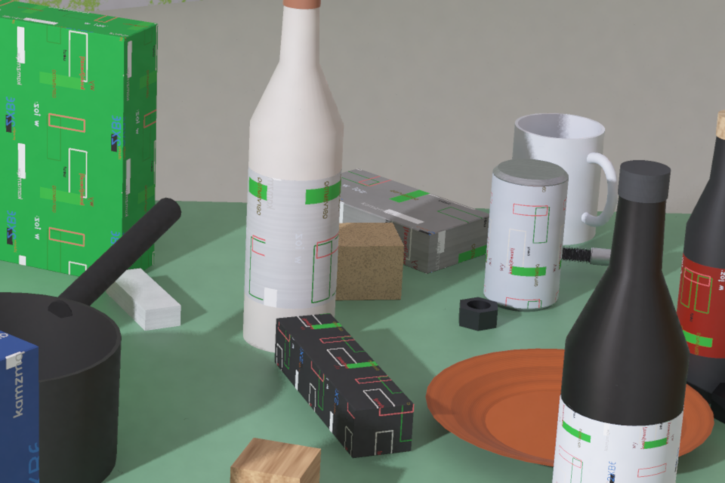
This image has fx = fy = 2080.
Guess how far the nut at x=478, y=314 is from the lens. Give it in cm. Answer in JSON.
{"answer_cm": 177}
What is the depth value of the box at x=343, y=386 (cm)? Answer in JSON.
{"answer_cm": 156}
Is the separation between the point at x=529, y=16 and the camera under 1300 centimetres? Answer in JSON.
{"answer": true}
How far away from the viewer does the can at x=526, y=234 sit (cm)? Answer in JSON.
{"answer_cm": 179}
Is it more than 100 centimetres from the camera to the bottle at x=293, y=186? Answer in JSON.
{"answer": true}
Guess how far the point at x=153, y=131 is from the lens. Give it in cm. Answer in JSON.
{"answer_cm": 184}
